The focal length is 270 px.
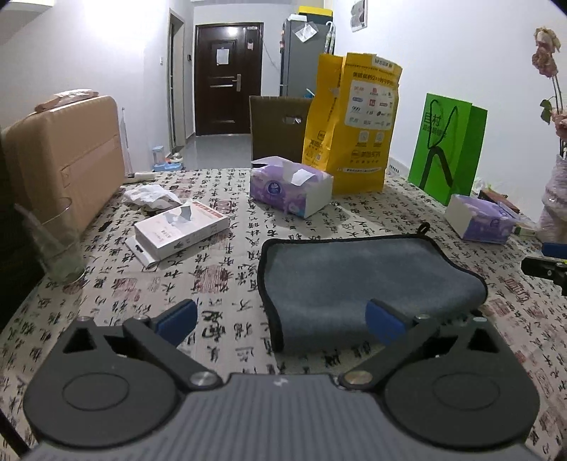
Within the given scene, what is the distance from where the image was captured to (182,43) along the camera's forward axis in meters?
2.99

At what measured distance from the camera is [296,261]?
1.133 ft

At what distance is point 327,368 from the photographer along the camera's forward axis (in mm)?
228

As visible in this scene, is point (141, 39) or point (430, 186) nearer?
point (430, 186)

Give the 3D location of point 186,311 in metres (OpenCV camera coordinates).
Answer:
(-0.049, 0.038, 0.125)

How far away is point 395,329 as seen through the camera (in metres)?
0.11

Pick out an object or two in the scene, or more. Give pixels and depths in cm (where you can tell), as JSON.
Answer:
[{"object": "white box", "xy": [181, 231], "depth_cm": 37.7}, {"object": "patterned tablecloth", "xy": [230, 284], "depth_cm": 32.2}, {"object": "green bag", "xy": [447, 149], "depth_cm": 54.3}, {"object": "beige suitcase", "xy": [64, 156], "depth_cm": 29.4}, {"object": "yellow paper bag", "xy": [354, 124], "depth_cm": 46.5}, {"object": "glass", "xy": [57, 245]}]

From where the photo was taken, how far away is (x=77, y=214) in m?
0.34

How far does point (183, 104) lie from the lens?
11.725 ft

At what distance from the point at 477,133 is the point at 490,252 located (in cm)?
29.8

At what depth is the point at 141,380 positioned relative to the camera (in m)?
0.05

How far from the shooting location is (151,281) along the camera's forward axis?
313 mm

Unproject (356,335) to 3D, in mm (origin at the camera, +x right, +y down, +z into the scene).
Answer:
(73, 97, 242)

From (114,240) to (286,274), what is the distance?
0.29 m

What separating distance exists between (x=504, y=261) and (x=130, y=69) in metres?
3.00

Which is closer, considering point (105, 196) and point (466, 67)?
point (105, 196)

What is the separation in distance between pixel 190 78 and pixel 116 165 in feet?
13.87
